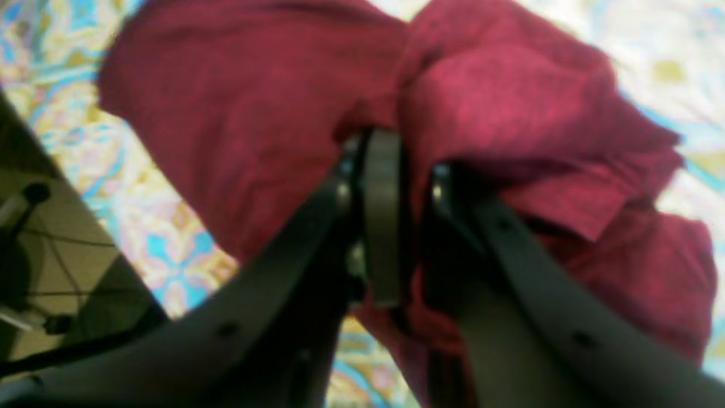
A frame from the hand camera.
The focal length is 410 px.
Give an estimate of the distance between point column 380, row 189 and point column 279, row 36. Measure in cm. Answer in JSON.
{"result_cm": 15.5}
quick q: point column 95, row 30 farther from cam than point column 643, row 94? Answer in JSON.
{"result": true}
Tell me how far it is between point column 643, row 94 and point column 134, row 169. Measure in cm. Answer in JSON.
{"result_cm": 28.5}
What's the camera depth reading for point column 247, row 92, in cm? Answer in JSON.
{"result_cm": 21.8}
i need the depth for point column 412, row 0
Measure in cm. Answer in JSON.
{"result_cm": 20.5}
